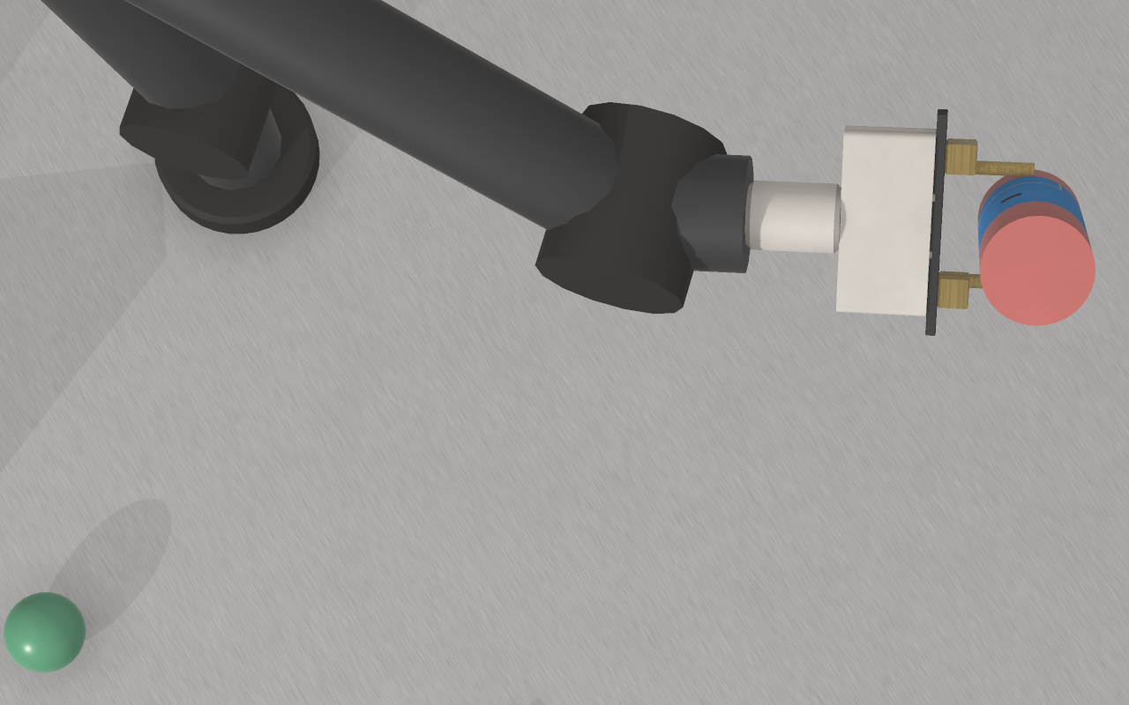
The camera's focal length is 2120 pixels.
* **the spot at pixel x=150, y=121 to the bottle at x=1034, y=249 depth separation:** 0.3 m
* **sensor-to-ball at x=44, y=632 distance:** 1.5 m
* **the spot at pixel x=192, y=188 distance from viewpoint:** 1.6 m
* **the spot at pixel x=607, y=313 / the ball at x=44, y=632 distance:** 0.5 m
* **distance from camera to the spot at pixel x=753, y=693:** 1.5 m
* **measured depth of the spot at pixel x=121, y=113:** 1.6 m
